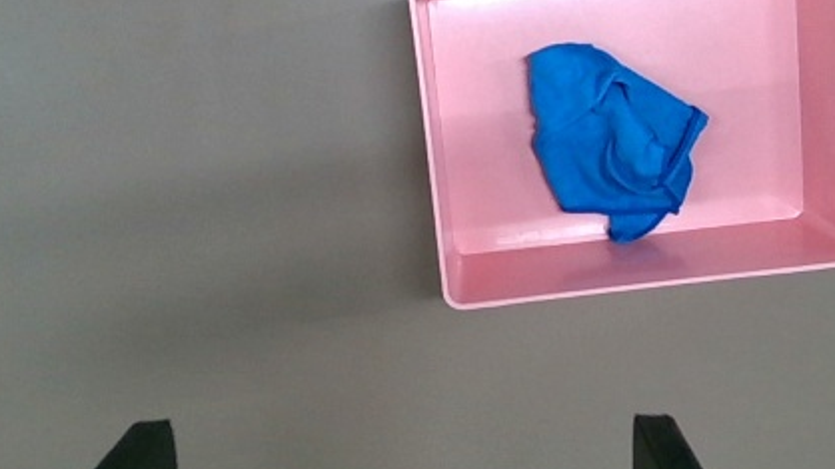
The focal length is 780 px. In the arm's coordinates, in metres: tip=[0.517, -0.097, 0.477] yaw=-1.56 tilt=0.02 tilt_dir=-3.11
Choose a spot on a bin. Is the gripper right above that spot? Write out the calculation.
Bin: pixel (432, 168)
Going straight down, the gripper lands at: (436, 153)
Offset right in the image: about -0.003 m
Offset up in the image: about -0.008 m
Image right, in the arm's axes = (cos(yaw), sin(yaw)) = (cos(-1.56), sin(-1.56)) = (0.011, -1.000)
Image up, in the arm's axes = (-sin(yaw), cos(yaw)) = (1.000, 0.011)
Move = offset right * image right + offset up * image up = -0.003 * (0.011, -1.000) + (-0.008) * (1.000, 0.011) = (-0.008, 0.003) m
New position = tip + move = (0.517, -0.097) + (-0.008, 0.003) = (0.509, -0.094) m
Distance to move = sqrt((-0.008)^2 + 0.003^2) = 0.009 m
Lined up (within 0.02 m)? 0.009 < 0.02, so yes
